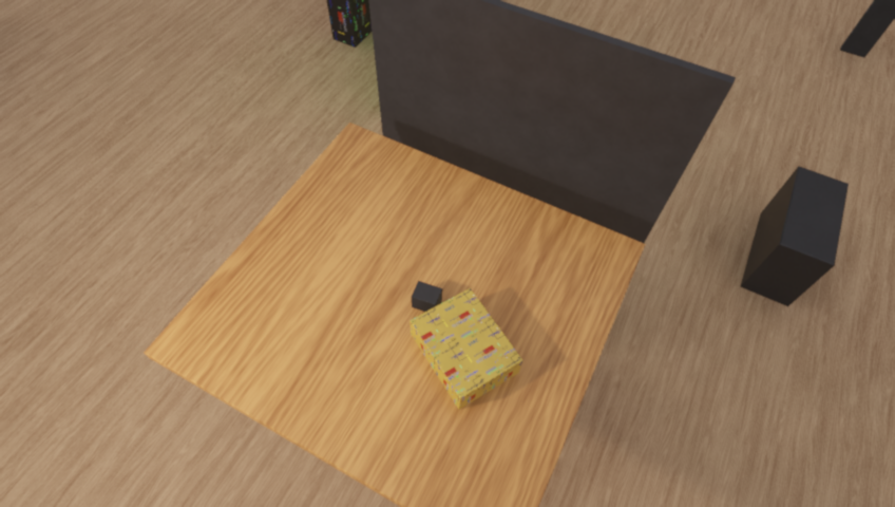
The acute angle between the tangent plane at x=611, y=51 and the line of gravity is 0 deg.
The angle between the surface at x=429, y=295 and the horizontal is 1 deg.
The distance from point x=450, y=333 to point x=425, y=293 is 10.5 cm.
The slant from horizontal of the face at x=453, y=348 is 0 deg.
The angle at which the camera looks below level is 57 deg.
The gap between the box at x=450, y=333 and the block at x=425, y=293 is 1.0 cm.
